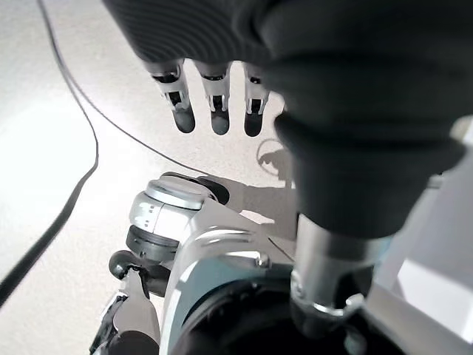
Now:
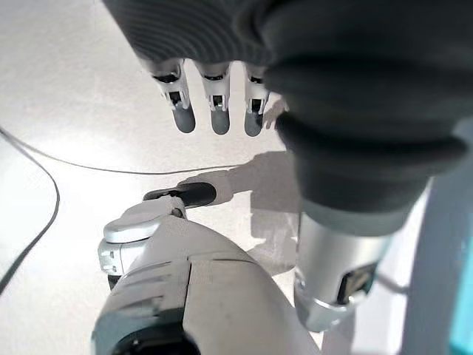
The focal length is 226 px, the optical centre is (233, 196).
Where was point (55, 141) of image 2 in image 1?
[107, 94]
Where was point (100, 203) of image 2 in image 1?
[120, 166]
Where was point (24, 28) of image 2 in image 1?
out of view
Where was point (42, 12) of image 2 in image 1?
out of view
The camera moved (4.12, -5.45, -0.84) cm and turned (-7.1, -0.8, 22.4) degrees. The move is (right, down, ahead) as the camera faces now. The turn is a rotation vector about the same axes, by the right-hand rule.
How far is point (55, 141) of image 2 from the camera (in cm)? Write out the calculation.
Same point in image 1: (107, 94)
Lens distortion: small
Without the rotation = (107, 94) rotated by (7.1, 0.8, -22.4) degrees = (69, 119)
Disparity in y = 119 - 141 = -22 px
Pixels from centre = 119 - 196 = -77 px
Depth = (focal length × move down - pixels from centre × move ahead) / disparity = (226 × (-5.45) - (-77) × (-0.84)) / (-22) = (-1231.7 - 64.68) / (-22) = -1296.38 / (-22) = 58.9 cm
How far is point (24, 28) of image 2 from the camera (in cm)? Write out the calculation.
Same point in image 1: out of view, so can't triangulate
Depth ≈ 55.6 cm
